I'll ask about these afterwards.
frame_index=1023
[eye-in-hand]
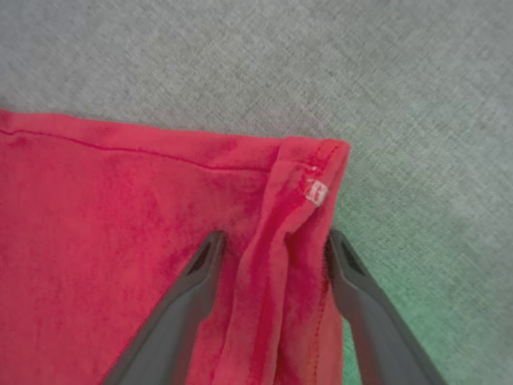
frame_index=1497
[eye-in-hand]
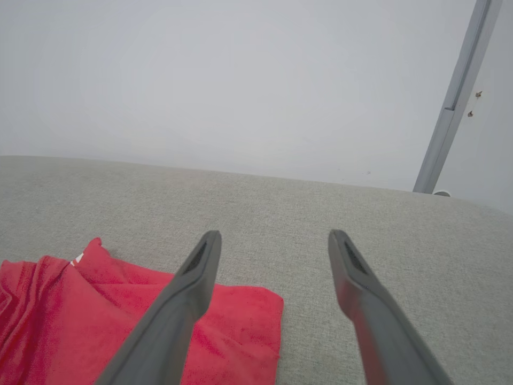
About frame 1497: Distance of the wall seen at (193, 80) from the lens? 55.4 cm
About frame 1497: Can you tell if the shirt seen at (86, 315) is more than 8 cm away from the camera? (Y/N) Y
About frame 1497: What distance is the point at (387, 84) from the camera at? 48.2 cm
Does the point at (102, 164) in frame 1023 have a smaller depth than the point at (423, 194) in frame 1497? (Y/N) Y
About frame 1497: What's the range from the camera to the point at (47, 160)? 54.3 cm
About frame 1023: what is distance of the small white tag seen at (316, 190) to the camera 8.8 cm
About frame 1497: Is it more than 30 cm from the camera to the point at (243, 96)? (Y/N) Y
